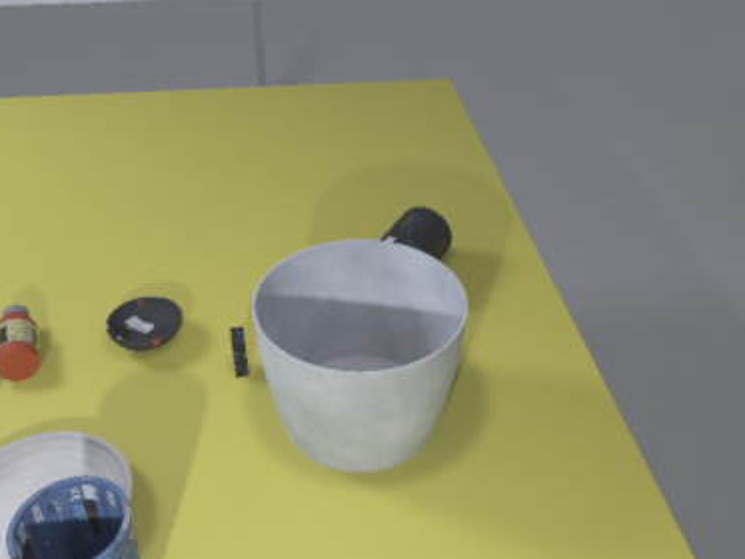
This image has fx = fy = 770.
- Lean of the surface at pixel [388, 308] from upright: 8°
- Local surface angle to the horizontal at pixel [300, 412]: 82°
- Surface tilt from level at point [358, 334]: 79°
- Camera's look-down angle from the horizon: 37°
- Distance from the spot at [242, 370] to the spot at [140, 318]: 15.6 cm
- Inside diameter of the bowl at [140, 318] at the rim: 7.9 cm
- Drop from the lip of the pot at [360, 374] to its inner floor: 14.1 cm
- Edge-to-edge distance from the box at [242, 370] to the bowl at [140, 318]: 7.1 cm
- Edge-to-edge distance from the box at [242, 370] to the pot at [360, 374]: 4.0 cm
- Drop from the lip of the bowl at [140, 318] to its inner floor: 2.3 cm
